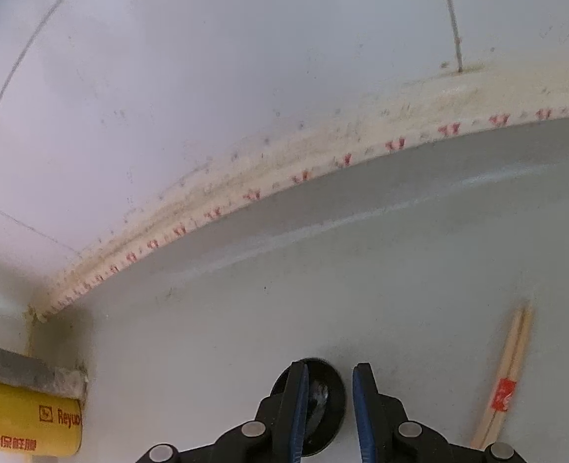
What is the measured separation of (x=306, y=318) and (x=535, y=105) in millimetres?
173

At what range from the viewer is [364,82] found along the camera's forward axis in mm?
129

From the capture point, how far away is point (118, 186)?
172 mm

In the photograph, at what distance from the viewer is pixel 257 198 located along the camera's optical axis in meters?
0.16

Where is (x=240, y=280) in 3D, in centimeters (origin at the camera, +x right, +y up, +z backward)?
(-3.0, -3.2, -20.0)

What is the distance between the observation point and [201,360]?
0.617ft

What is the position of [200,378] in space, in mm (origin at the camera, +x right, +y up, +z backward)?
(-59, -95, -182)

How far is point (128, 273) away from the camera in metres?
0.22

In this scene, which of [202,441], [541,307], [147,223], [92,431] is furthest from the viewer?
[92,431]

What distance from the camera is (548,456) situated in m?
0.07

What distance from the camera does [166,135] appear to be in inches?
5.79

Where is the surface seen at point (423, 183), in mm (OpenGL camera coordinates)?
(76, 29, -156)

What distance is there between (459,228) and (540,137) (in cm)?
7.4

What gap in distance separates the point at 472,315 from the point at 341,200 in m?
0.09

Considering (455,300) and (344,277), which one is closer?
(455,300)

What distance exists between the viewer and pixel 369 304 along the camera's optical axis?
0.495 feet

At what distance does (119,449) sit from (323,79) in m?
0.31

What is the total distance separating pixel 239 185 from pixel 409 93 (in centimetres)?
10.0

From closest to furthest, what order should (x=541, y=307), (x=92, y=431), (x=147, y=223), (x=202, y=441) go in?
(x=541, y=307), (x=202, y=441), (x=147, y=223), (x=92, y=431)

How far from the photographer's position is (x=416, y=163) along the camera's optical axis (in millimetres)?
144

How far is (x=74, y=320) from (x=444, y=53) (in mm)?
420

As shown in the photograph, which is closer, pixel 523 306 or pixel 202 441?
pixel 523 306

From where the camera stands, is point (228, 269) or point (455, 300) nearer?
point (455, 300)
